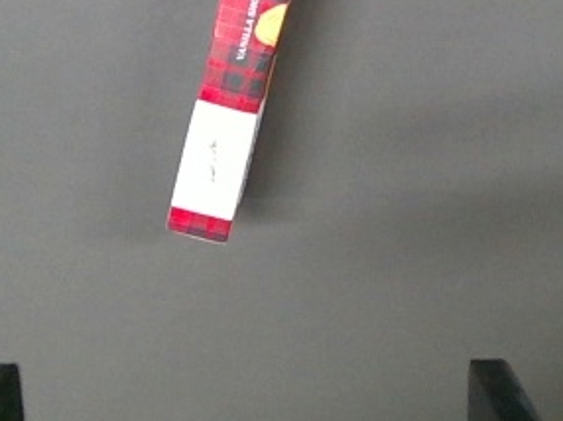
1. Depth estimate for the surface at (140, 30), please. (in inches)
22.0 in
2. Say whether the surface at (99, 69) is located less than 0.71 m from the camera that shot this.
Yes
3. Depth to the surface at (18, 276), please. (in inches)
24.9 in
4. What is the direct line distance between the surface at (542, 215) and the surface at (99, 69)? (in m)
0.358 m
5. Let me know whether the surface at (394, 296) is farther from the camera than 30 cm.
Yes
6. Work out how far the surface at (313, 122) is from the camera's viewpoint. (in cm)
57.8 cm
